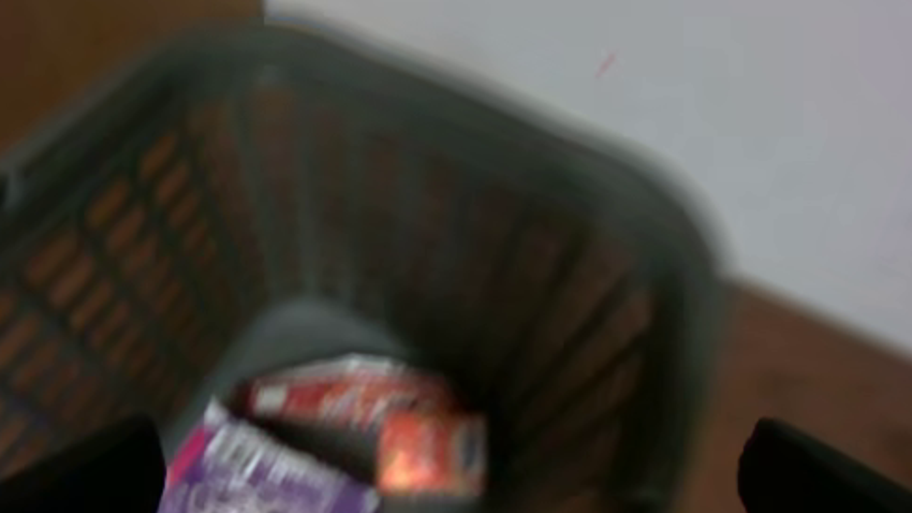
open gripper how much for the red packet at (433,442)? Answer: about 7.2 cm
